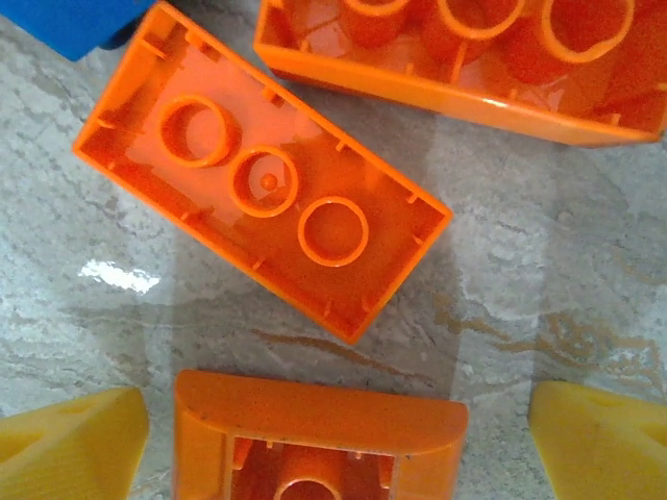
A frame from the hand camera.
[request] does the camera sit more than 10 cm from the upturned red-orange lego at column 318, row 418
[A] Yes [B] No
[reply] B
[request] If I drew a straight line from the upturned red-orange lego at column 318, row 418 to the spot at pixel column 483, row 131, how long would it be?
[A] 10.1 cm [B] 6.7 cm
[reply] B
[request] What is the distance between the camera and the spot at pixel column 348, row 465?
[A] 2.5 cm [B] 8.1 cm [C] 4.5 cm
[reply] B
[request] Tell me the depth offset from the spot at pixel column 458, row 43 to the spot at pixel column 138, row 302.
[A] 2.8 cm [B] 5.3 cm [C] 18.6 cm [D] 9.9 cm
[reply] A
